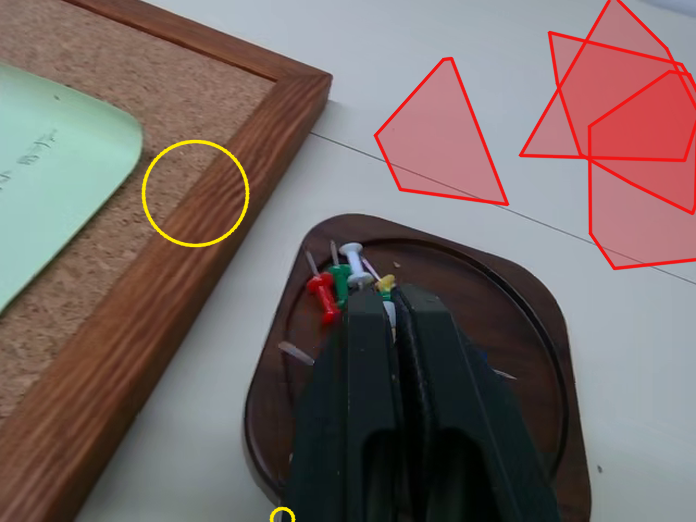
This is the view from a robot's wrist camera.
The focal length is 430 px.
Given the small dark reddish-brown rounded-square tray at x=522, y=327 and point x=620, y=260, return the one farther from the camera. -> Point x=620, y=260
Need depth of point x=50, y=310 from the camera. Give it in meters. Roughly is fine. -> Approximately 0.10 m
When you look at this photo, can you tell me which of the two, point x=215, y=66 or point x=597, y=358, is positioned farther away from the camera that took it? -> Point x=215, y=66
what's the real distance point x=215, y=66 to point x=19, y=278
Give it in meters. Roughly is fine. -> Approximately 0.11 m
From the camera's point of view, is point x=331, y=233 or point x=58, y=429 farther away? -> Point x=331, y=233
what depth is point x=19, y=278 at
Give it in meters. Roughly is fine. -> Approximately 0.10 m
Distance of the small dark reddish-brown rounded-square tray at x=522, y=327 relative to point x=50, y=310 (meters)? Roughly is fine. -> Approximately 0.13 m
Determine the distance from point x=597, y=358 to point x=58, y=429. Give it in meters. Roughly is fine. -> Approximately 0.16 m
